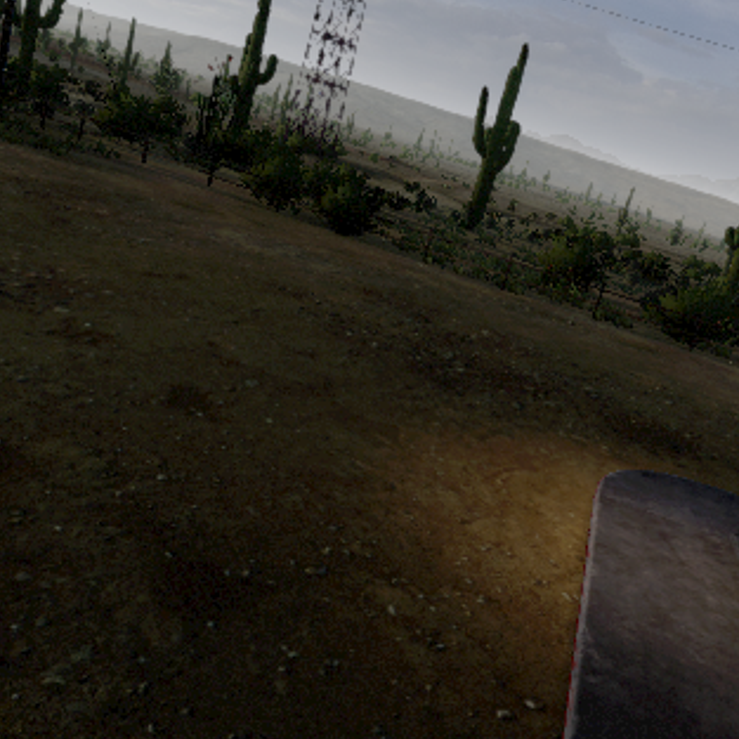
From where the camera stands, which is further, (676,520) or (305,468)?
(676,520)

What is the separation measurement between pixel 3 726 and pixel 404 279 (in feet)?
45.7

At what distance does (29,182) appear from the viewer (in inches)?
616

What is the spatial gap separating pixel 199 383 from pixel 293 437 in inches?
49.0

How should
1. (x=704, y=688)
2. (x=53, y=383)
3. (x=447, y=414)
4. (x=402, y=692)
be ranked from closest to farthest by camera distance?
(x=402, y=692) → (x=704, y=688) → (x=53, y=383) → (x=447, y=414)

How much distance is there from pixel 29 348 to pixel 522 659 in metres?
5.11

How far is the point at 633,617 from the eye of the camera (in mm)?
5249

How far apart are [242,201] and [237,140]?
1096cm

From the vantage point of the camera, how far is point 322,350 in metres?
9.35

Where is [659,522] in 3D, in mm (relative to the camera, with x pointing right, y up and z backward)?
(2721, -1419, -6927)

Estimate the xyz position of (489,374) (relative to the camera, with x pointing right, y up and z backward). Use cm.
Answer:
(170, -5, -1042)

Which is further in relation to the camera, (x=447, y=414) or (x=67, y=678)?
(x=447, y=414)

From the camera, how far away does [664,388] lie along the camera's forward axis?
12296mm

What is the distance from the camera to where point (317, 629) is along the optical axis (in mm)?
4389

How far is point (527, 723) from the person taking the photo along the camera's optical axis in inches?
161

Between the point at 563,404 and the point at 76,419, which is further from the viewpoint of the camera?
the point at 563,404

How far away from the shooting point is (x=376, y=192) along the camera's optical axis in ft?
107

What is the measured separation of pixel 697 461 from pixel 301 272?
7470mm

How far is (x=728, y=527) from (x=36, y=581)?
6.09 meters

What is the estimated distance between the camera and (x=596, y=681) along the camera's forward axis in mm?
4476

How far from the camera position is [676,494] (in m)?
7.74

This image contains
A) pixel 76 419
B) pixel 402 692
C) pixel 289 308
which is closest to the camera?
pixel 402 692

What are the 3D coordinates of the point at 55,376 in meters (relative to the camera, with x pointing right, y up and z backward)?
(-2.65, -0.04, -6.70)
